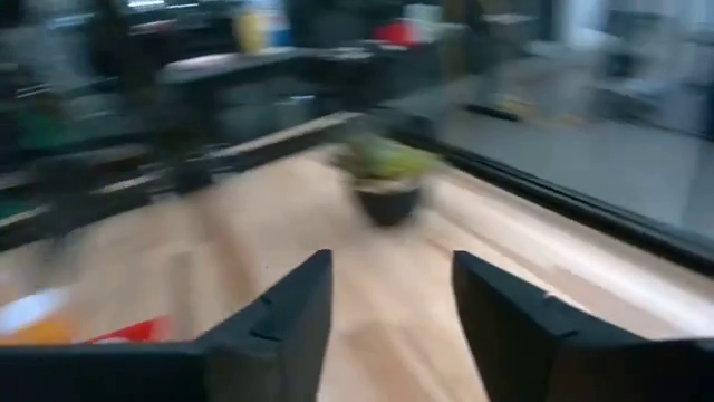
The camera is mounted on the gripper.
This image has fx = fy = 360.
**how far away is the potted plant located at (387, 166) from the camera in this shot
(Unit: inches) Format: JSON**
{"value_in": 16.3}

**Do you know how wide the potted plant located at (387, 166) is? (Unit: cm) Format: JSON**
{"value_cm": 10.6}

